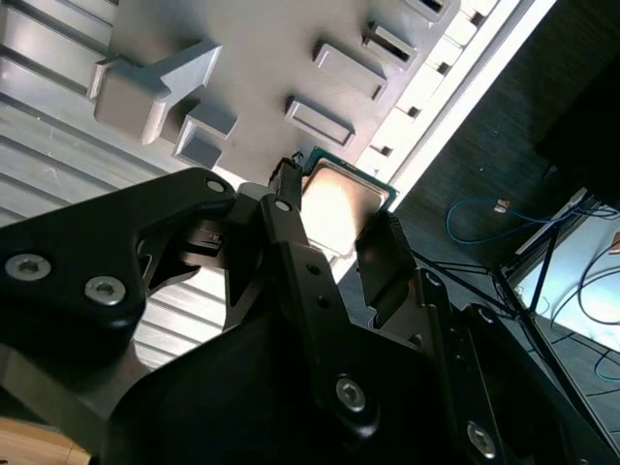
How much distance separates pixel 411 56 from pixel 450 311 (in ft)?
0.72

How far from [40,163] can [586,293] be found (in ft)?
5.29

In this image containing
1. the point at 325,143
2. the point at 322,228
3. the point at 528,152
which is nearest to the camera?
the point at 322,228

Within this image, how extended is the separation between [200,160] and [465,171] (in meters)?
1.14

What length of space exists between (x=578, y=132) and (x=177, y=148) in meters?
1.27

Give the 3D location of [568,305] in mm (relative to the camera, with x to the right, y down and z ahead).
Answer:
(941, 274, 1378)

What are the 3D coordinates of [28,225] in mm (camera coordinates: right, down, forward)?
(-51, -1, 69)

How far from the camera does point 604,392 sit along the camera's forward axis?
6.157ft

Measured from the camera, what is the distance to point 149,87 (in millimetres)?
176

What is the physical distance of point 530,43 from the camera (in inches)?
41.20

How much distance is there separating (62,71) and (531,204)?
1.40 meters

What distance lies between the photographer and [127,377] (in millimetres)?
63

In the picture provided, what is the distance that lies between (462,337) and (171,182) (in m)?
0.08

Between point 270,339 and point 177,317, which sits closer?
point 270,339

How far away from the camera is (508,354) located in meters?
0.10

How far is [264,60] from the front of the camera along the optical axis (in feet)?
0.97

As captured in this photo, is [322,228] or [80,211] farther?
[322,228]

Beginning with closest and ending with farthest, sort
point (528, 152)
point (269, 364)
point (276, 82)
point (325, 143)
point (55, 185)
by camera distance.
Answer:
1. point (269, 364)
2. point (276, 82)
3. point (325, 143)
4. point (55, 185)
5. point (528, 152)

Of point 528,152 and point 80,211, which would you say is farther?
point 528,152

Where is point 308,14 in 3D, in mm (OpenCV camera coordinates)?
(-1, -158, 278)

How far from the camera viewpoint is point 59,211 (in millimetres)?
76

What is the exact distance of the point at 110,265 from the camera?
70 mm

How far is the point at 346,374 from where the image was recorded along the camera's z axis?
67mm
